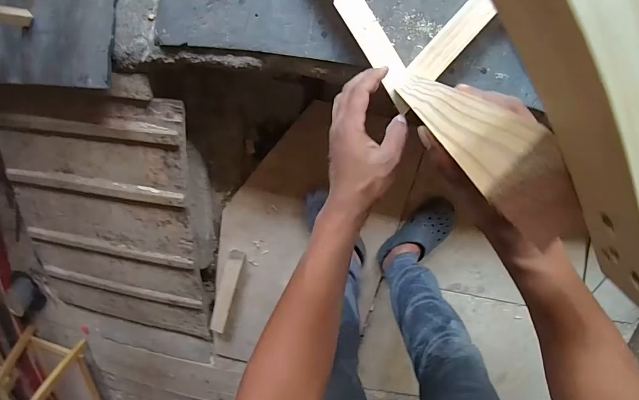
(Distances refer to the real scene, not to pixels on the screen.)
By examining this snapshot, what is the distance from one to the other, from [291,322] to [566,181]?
27.6cm

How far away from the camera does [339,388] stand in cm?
48.5

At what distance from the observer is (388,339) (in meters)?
1.137

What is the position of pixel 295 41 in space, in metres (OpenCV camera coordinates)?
(-0.045, -0.251, 0.575)

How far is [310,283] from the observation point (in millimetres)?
351

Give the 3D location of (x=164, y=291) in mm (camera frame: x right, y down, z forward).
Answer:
(-466, 260, 1048)

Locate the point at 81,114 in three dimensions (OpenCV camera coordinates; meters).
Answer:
(-0.537, -0.187, 0.722)

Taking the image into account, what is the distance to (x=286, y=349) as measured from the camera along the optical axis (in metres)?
0.331

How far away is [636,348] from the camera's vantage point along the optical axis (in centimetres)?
100.4

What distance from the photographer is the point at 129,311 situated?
1.137m

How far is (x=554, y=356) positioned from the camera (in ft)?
0.828

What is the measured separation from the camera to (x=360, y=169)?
0.355 m

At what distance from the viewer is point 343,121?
362 millimetres
